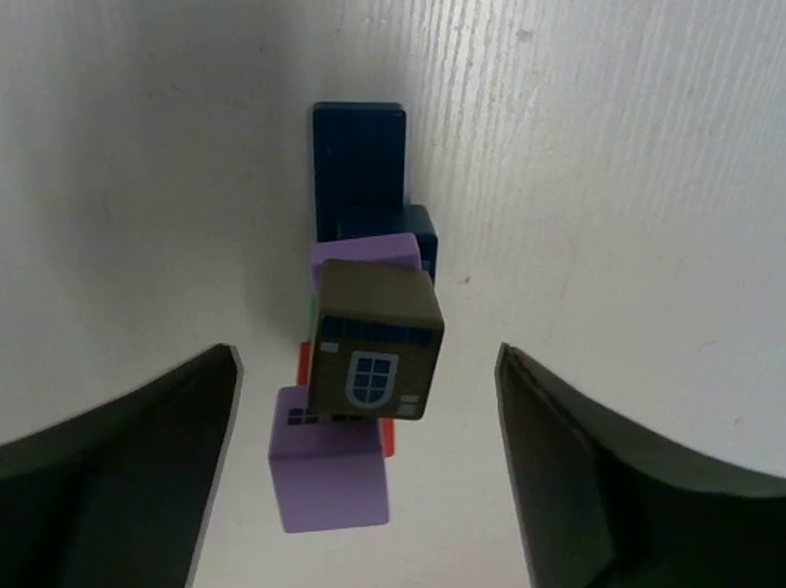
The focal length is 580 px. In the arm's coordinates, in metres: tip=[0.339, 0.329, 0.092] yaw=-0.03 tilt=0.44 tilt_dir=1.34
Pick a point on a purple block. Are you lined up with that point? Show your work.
Purple block: at (326, 461)
Where the gripper would land: (366, 357)
Error right in the picture ≈ -0.011 m
Error up in the picture ≈ -0.024 m
Picture right, in the arm's axes = (cos(yaw), sin(yaw)) = (cos(-0.03), sin(-0.03)) = (1.000, -0.030)
Picture up, in the arm's axes = (-sin(yaw), cos(yaw)) = (0.030, 1.000)
Move = error right · picture right + error up · picture up = -0.011 · (1.000, -0.030) + (-0.024) · (0.030, 1.000) = (-0.012, -0.024) m
Goal = tip + move = (0.339, 0.329) + (-0.012, -0.024) = (0.327, 0.305) m
Length of the move = √((-0.012)² + (-0.024)²) = 0.027 m
Lined up (within 0.02 m)? 0.027 ≥ 0.02, so no
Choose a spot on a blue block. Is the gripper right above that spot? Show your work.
Blue block: at (358, 138)
Where the gripper would land: (366, 357)
Error right in the picture ≈ 0.001 m
Error up in the picture ≈ 0.042 m
Picture right, in the arm's axes = (cos(yaw), sin(yaw)) = (cos(-0.03), sin(-0.03)) = (1.000, -0.030)
Picture up, in the arm's axes = (-sin(yaw), cos(yaw)) = (0.030, 1.000)
Move = error right · picture right + error up · picture up = 0.001 · (1.000, -0.030) + 0.042 · (0.030, 1.000) = (0.002, 0.042) m
Goal = tip + move = (0.339, 0.329) + (0.002, 0.042) = (0.341, 0.371) m
Length of the move = √(0.002² + 0.042²) = 0.042 m
Lined up (within 0.02 m)? 0.042 ≥ 0.02, so no
